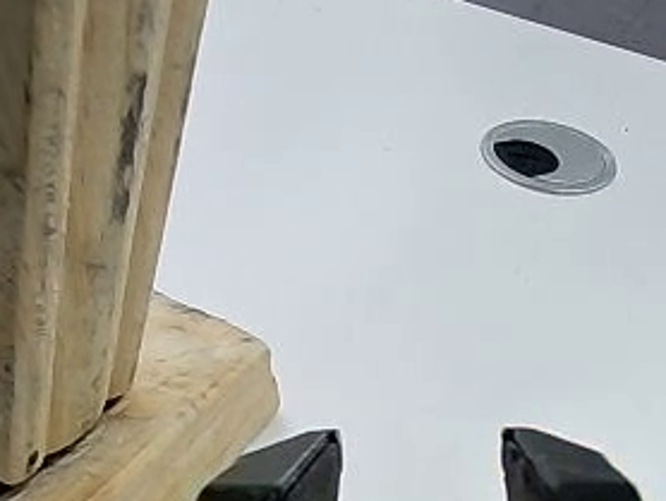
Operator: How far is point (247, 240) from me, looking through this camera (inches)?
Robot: 10.4 in
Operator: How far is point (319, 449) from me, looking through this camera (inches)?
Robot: 3.8 in
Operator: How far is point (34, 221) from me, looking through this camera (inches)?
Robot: 4.4 in
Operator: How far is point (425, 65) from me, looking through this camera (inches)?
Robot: 15.0 in
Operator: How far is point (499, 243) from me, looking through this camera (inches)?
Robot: 10.6 in
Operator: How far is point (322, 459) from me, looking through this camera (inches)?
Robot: 3.8 in
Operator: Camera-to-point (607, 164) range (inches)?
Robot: 12.5 in
